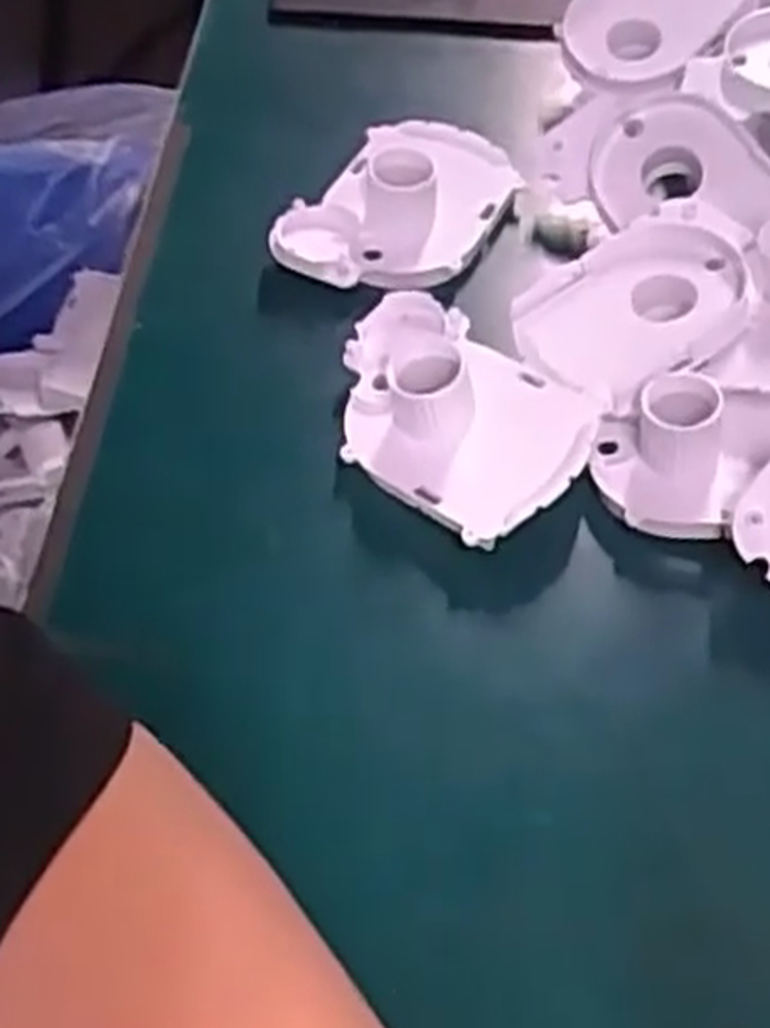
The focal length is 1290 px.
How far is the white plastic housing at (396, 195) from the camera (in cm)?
51.6
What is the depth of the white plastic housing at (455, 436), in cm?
44.6
